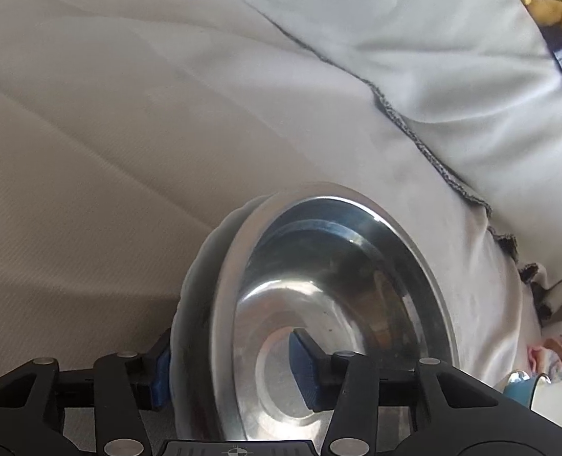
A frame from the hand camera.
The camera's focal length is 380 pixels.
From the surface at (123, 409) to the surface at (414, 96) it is 534 millimeters.
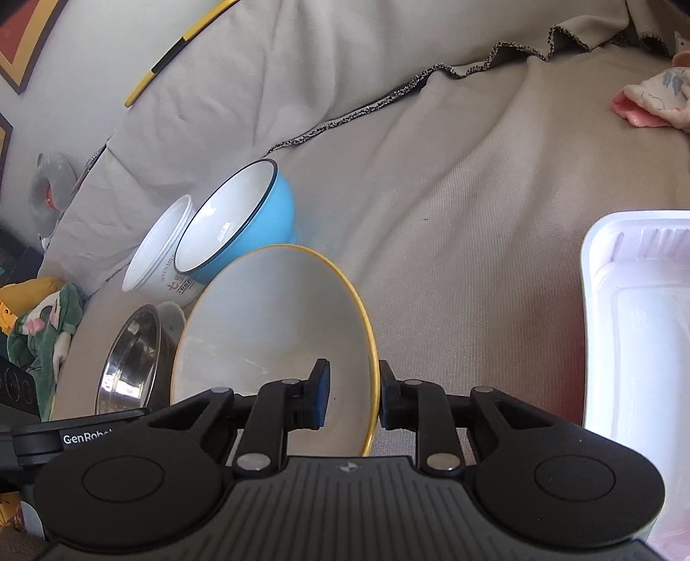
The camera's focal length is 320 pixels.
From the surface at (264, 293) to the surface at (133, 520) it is 150 millimeters.
